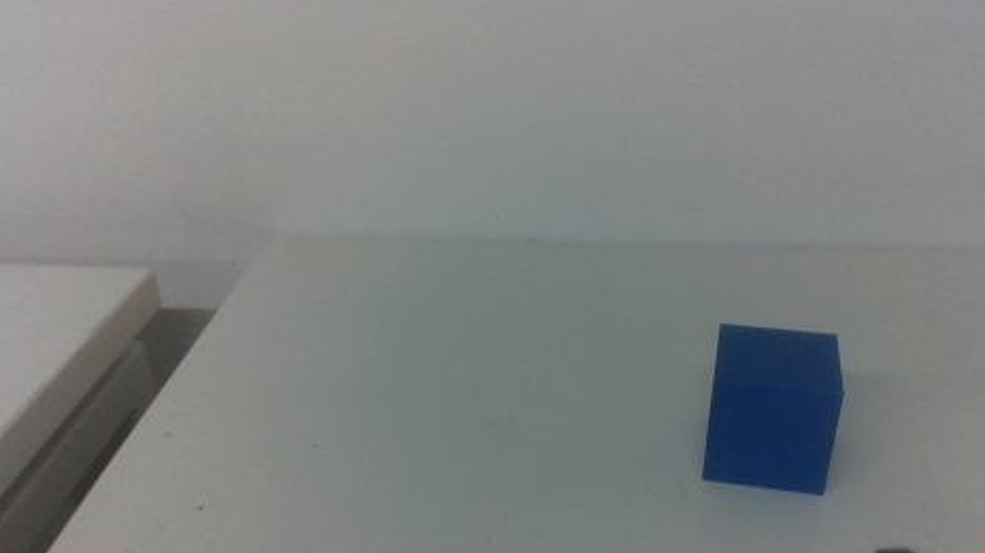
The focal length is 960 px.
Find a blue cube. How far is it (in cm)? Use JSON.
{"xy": [777, 364], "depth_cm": 39.2}
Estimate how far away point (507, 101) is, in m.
0.580
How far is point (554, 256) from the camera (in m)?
0.608
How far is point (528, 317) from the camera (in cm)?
54.0
